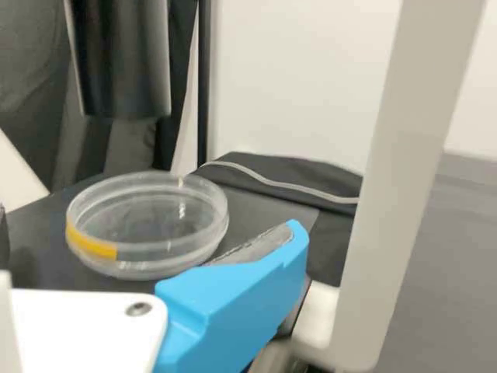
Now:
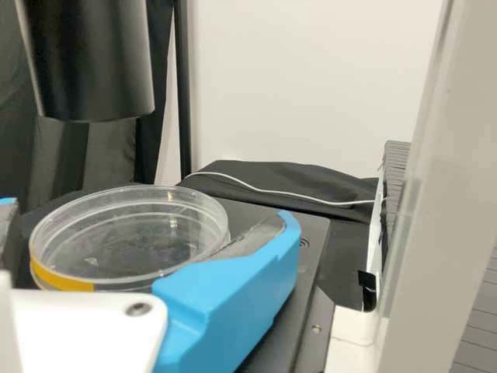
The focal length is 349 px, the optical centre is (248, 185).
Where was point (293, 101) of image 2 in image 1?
[308, 97]
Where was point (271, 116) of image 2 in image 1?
[286, 110]
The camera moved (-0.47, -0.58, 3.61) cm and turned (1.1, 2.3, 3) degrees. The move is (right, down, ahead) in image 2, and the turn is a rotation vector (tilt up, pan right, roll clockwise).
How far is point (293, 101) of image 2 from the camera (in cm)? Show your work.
Match in image 1: (308, 97)
Lens distortion: small
With the camera's turn undone = (308, 97) rotated by (-1.1, -2.3, -3) degrees = (289, 102)
Disparity in x = 289 - 293 = -4 px, too small to triangulate
Depth ≈ 82.1 cm
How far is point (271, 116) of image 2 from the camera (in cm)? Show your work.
Match in image 1: (286, 110)
Lens distortion: small
With the camera's turn undone = (286, 110) rotated by (-1.1, -2.3, -3) degrees = (268, 116)
Disparity in x = 268 - 271 = -3 px, too small to triangulate
Depth ≈ 85.8 cm
